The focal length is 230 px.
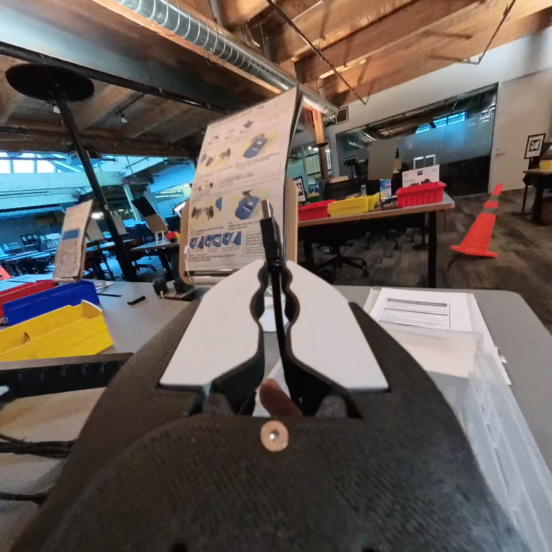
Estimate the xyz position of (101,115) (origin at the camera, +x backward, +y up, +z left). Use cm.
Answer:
(-451.4, 312.4, 341.0)

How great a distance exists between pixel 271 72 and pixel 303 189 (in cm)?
202.4

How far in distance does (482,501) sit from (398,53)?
7.01m

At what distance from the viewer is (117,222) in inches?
150.40

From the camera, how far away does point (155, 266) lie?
16.277 feet

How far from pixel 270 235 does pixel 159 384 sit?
9.4 centimetres

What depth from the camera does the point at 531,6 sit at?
352.0cm

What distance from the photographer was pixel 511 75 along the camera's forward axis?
474.5cm

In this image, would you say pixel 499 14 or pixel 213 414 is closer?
pixel 213 414

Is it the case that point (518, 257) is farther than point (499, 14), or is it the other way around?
point (499, 14)

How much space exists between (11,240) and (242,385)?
740.9 cm

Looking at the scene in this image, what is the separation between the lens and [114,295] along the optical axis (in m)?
1.10

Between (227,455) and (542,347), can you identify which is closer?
(227,455)

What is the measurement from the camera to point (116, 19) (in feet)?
7.19

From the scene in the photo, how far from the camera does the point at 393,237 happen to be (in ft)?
11.10

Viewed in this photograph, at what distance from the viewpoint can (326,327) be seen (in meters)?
0.08

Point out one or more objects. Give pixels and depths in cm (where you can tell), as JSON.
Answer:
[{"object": "black USB cable", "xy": [279, 313]}, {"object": "sleeve", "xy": [424, 316], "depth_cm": 47.7}]

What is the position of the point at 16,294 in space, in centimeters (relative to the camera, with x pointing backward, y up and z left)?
(-120.4, -9.5, 134.8)
